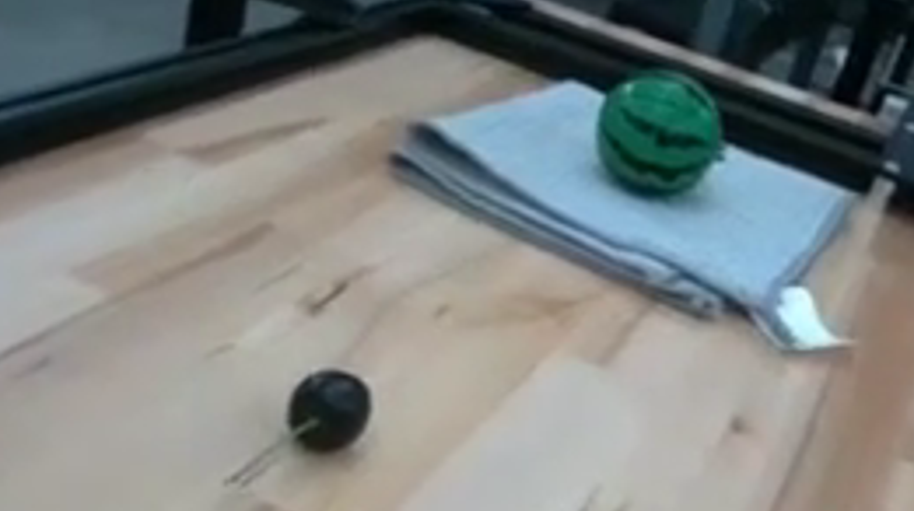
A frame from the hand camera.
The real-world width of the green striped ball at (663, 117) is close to 58 millimeters.
